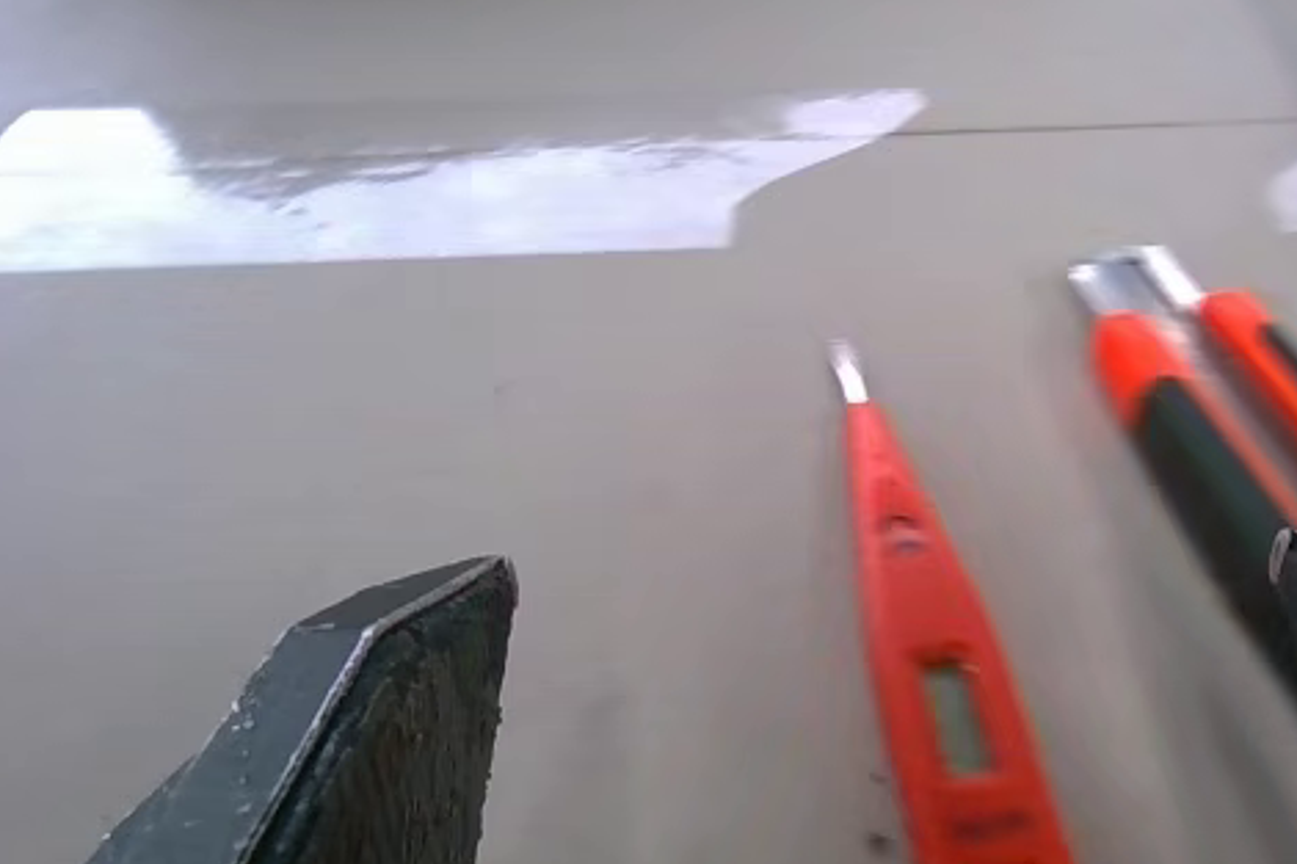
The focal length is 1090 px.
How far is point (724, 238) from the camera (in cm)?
19.8
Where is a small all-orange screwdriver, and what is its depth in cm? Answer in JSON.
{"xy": [972, 749], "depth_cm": 12.4}
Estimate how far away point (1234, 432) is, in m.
0.155
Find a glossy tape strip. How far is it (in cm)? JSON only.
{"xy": [418, 186], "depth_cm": 21.0}
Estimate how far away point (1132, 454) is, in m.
0.160
